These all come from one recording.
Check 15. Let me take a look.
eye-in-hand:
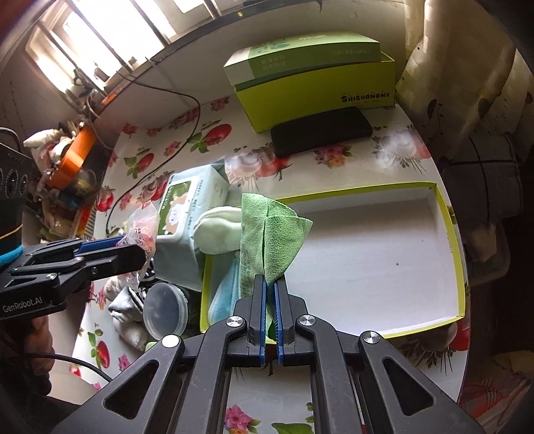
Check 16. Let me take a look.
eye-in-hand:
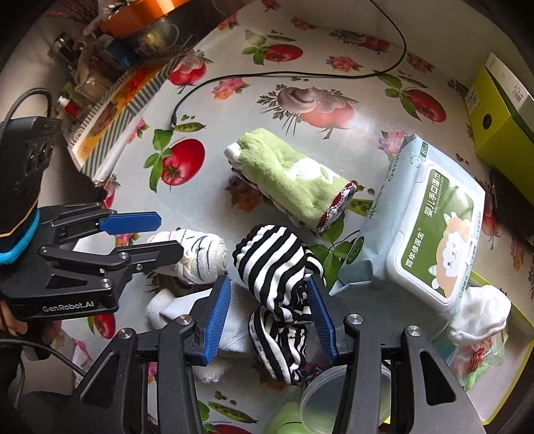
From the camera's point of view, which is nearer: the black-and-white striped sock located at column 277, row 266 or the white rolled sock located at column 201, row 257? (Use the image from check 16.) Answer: black-and-white striped sock
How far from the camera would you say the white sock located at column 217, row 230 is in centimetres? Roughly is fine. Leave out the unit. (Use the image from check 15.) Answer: 20
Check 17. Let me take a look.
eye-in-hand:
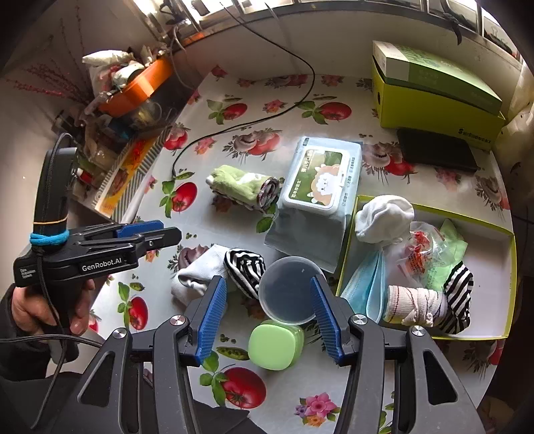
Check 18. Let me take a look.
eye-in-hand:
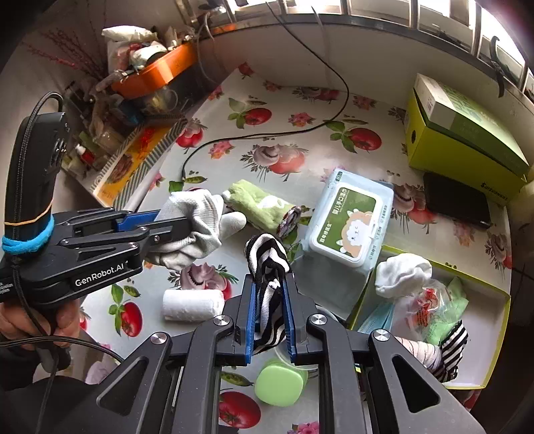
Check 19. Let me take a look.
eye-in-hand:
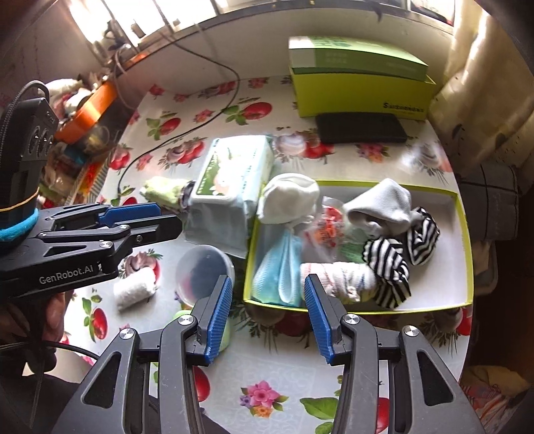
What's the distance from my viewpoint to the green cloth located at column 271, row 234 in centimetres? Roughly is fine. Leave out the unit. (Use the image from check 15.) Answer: 12
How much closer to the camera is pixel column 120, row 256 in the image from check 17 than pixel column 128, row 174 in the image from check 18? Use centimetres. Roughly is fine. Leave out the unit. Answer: 35
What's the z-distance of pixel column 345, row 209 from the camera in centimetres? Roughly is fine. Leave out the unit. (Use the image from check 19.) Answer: 21
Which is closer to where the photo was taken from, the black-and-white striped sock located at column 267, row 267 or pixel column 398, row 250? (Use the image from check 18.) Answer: black-and-white striped sock located at column 267, row 267
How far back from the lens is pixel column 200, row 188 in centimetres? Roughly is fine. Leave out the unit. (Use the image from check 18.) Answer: 38
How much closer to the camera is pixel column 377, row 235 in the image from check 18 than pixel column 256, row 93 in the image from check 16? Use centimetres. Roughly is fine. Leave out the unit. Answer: 3
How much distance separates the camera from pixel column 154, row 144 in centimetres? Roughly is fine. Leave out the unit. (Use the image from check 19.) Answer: 44
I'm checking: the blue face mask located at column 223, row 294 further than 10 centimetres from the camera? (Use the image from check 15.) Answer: yes
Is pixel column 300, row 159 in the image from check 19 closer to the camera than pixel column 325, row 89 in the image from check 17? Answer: yes
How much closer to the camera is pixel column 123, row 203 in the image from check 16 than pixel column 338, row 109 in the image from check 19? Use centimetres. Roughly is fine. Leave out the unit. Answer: 8
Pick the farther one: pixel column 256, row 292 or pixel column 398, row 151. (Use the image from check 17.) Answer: pixel column 398, row 151
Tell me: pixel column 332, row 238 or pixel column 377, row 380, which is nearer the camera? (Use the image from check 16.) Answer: pixel column 377, row 380
